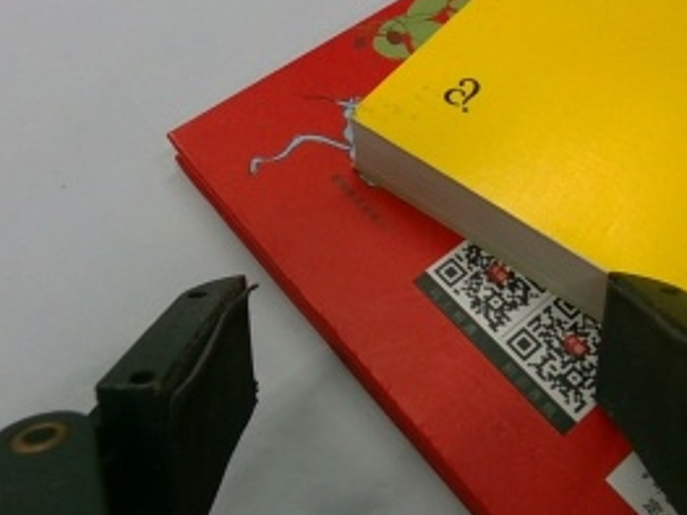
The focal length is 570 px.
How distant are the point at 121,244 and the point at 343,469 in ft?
0.26

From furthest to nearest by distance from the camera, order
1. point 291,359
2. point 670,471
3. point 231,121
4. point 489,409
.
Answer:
1. point 231,121
2. point 291,359
3. point 489,409
4. point 670,471

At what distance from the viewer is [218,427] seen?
0.08 m

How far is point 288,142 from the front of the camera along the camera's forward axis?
0.14 meters

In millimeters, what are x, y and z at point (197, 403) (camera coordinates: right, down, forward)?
(-18, 18, 72)

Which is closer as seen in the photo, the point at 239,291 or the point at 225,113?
the point at 239,291

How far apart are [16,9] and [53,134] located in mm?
63

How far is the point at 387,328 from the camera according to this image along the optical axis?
0.368 feet

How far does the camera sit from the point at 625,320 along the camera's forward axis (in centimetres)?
7.9

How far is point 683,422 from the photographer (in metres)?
0.07

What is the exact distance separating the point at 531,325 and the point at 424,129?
0.148ft

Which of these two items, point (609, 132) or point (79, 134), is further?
point (79, 134)

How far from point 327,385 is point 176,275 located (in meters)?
0.05

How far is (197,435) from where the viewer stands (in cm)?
7.2

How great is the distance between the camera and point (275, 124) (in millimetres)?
142

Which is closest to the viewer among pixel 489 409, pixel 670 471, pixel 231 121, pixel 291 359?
pixel 670 471

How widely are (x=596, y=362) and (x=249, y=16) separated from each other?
0.15m

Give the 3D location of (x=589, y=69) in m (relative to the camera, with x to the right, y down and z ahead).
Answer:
(0.053, -0.041, 0.120)

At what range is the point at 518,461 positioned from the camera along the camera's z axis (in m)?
0.10

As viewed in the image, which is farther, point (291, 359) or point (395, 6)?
point (395, 6)

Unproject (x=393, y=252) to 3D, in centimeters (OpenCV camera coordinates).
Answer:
(1.1, -0.1, 12.0)

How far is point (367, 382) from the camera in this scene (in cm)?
11.5
